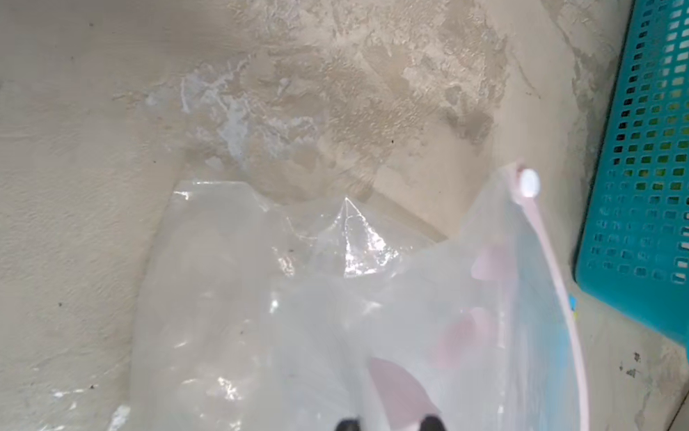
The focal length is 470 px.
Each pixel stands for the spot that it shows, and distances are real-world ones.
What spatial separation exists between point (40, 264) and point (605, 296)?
360 millimetres

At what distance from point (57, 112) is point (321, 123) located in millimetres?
105

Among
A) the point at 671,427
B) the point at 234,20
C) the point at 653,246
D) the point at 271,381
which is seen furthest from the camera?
the point at 671,427

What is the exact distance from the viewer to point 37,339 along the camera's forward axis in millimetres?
177

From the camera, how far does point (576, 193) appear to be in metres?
0.37

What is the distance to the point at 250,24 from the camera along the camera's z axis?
7.97 inches

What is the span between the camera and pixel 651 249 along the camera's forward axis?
0.32 m

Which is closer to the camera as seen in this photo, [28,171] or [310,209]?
[28,171]

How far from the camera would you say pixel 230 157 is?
205mm

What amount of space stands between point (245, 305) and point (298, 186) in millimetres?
55

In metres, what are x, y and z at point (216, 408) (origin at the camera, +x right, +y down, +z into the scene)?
(-0.053, 0.077, 0.217)

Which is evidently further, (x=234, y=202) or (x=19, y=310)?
(x=234, y=202)

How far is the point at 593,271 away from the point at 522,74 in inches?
6.35

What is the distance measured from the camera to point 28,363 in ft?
0.58

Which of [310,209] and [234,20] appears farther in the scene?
[310,209]

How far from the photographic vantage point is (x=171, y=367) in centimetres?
20.4

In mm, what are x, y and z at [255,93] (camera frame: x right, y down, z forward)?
(-38, -51, 208)

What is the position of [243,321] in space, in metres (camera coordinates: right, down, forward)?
(-0.043, 0.043, 0.218)

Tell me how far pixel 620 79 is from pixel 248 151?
13.77 inches

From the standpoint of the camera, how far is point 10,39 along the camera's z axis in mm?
160

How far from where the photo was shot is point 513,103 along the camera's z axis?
12.29 inches

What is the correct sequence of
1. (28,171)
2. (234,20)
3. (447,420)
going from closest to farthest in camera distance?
1. (28,171)
2. (234,20)
3. (447,420)

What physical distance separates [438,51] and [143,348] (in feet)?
0.67
